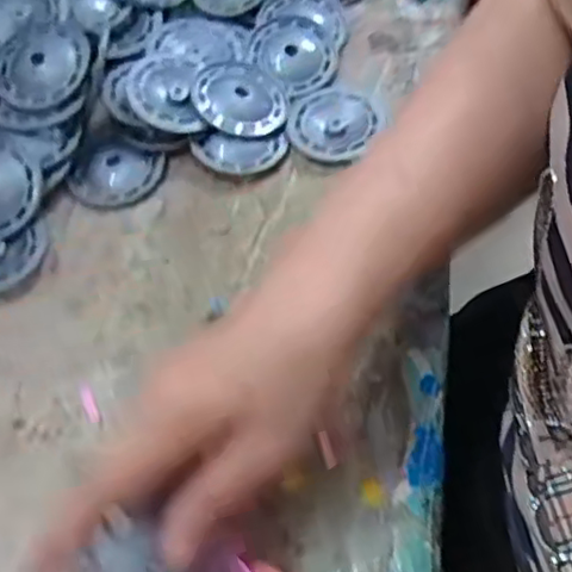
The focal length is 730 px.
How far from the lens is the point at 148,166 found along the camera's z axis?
45.8 cm

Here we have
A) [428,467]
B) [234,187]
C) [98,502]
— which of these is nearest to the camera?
[98,502]

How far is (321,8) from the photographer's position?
1.687 ft

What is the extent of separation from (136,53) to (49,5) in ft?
0.18

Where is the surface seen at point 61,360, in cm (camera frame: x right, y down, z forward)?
(-11.5, 4.1, 39.4)

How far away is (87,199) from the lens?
45.6cm

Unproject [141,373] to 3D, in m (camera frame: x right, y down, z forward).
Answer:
(-0.074, 0.047, 0.390)

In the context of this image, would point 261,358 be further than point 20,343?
No

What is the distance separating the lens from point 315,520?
1.075ft

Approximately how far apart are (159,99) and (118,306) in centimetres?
12.9

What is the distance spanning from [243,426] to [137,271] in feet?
0.59

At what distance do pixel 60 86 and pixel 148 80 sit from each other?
0.05m

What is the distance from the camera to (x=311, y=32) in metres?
0.50

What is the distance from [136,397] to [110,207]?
0.12m

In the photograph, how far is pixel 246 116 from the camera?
1.527 feet

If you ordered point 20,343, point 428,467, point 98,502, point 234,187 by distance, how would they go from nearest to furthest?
point 98,502 < point 428,467 < point 20,343 < point 234,187

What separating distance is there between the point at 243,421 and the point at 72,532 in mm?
72

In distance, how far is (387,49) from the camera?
0.50m

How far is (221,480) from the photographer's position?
26.8 cm

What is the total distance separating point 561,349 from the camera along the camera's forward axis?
0.868 feet

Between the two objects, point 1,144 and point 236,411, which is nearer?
point 236,411

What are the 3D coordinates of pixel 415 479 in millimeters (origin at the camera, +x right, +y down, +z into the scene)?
(61, 92, 335)

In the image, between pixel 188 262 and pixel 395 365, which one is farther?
pixel 188 262
